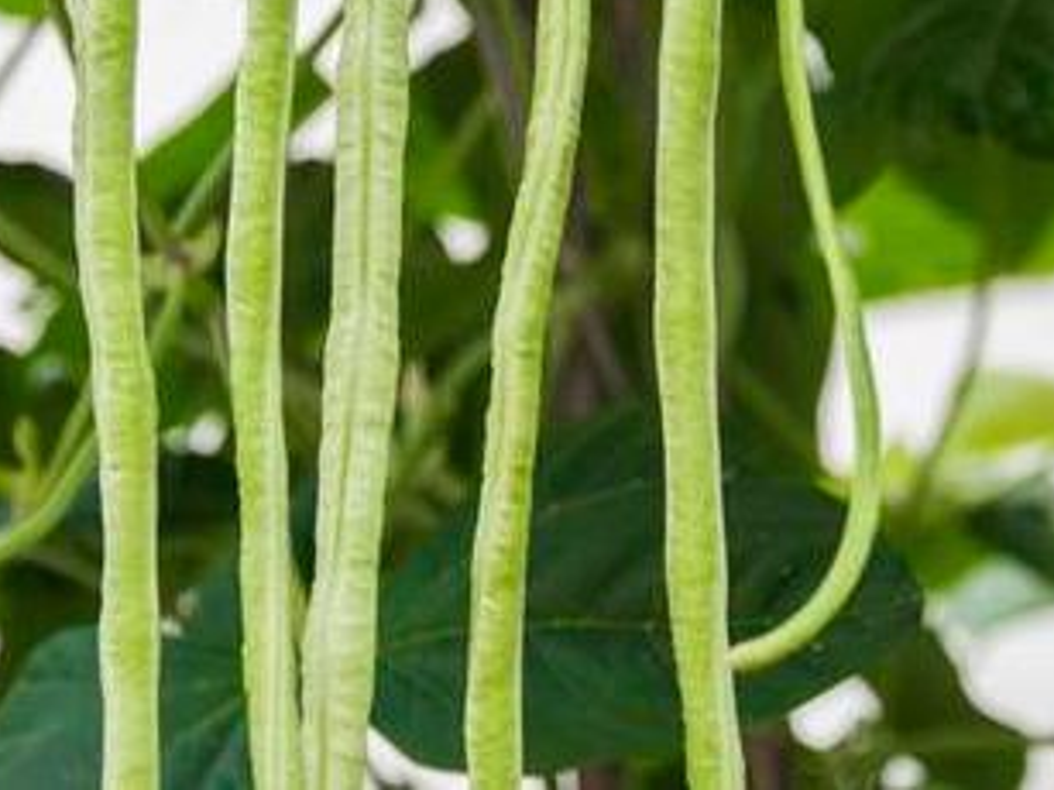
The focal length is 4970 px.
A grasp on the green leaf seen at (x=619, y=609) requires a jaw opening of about 7.6 cm.
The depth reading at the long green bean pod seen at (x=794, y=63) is 83.5 cm.
